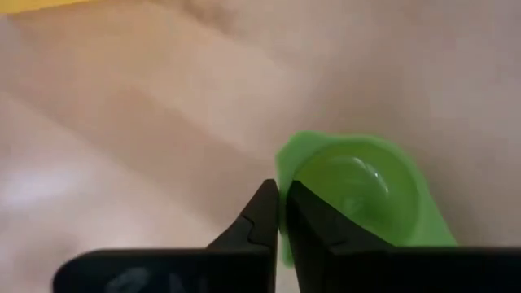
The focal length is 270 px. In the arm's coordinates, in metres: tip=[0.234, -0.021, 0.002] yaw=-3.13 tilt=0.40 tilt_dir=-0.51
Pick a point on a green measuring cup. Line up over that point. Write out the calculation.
Green measuring cup: pixel (357, 195)
Spot straight below the gripper: (295, 180)
Offset right in the image: about 0.028 m
Offset up in the image: about -0.002 m
Image right, in the arm's axes = (cos(yaw), sin(yaw)) = (cos(-3.13), sin(-3.13)) = (-1.000, -0.012)
Image up, in the arm's axes = (-sin(yaw), cos(yaw)) = (0.012, -1.000)
Move = offset right * image right + offset up * image up = 0.028 * (-1.000, -0.012) + (-0.002) * (0.012, -1.000) = (-0.028, 0.002) m
Target = tip + move = (0.234, -0.021) + (-0.028, 0.002) = (0.206, -0.019) m
Length of the move = sqrt((-0.028)^2 + 0.002^2) = 0.028 m
Lined up before the move (within 0.02 m)? 0.028 >= 0.02, so no
